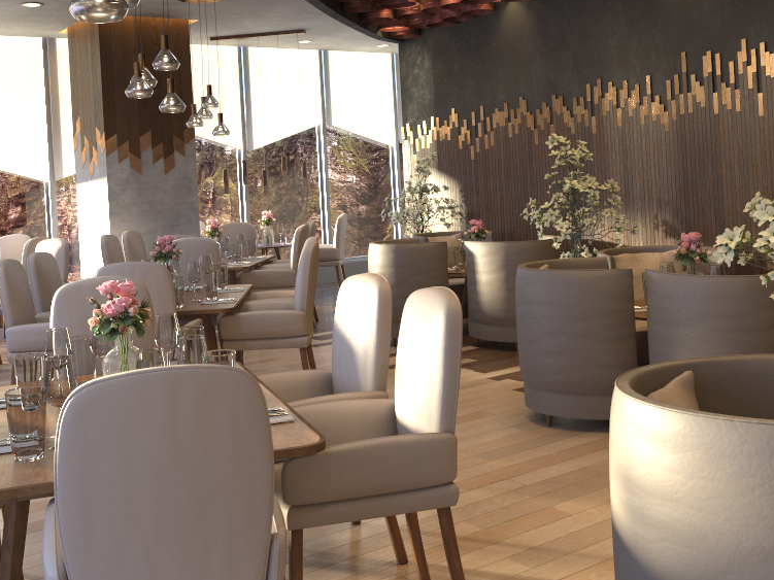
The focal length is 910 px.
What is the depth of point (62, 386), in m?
2.425
